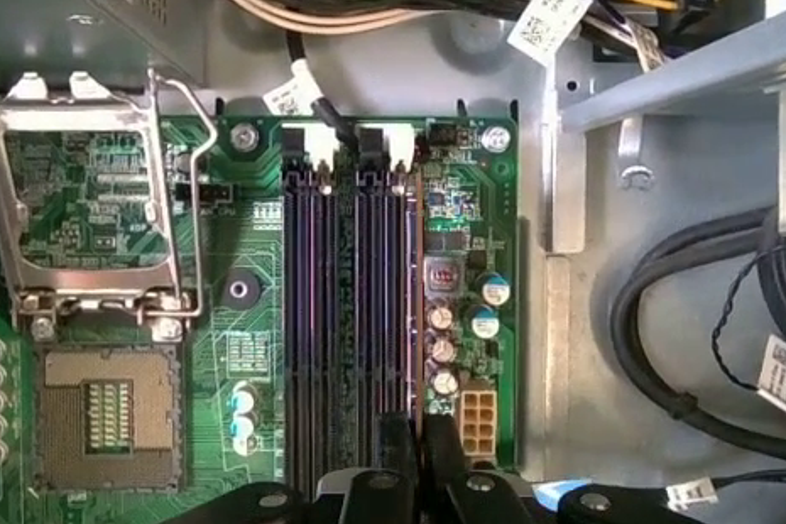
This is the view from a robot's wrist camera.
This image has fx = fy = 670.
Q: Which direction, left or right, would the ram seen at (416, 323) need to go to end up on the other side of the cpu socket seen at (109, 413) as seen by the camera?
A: left
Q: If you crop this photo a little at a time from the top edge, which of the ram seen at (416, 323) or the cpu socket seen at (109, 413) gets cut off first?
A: the ram
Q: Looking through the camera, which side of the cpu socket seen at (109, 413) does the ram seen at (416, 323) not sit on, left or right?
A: left
